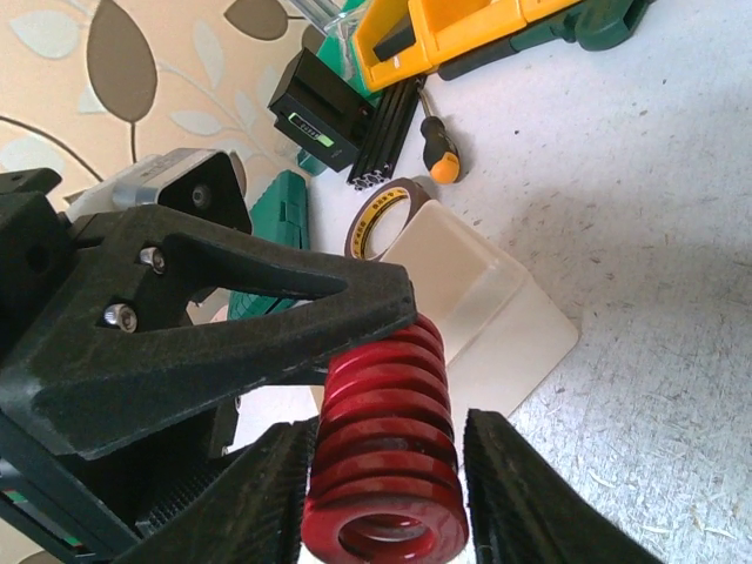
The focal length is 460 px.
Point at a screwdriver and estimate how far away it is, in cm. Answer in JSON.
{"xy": [440, 153], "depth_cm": 39.5}
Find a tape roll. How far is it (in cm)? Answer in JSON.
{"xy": [401, 188], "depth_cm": 43.5}
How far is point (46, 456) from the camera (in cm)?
9.0
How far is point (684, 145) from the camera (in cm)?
25.5
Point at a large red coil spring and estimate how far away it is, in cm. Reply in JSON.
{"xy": [384, 494], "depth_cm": 7.7}
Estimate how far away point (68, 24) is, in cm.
55.8
